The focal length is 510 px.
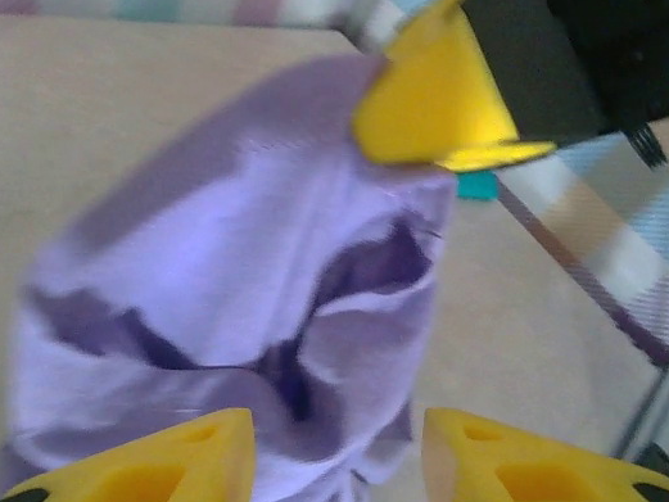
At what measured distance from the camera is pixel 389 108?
12.5 centimetres

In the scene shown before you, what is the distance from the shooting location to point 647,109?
0.143 m

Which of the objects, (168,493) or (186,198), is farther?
(186,198)

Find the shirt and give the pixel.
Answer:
(227, 268)

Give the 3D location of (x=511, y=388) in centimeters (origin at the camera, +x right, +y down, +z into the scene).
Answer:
(17.6, 13.7, 50.1)

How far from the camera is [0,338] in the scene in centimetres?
32.4

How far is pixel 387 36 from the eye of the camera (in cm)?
86.8

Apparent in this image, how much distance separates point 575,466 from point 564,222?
2.463ft

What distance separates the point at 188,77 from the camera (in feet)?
1.912

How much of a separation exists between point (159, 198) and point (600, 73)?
13.2 centimetres

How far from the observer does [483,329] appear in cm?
53.6

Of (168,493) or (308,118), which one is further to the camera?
(308,118)

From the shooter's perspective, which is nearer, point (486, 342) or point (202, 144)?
point (202, 144)

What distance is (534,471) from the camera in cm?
7.2

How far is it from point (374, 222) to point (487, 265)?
0.506m

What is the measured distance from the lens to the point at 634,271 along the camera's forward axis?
0.701 metres

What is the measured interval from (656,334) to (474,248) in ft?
1.033

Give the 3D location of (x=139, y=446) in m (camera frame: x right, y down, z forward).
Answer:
(-0.029, 0.029, 0.075)
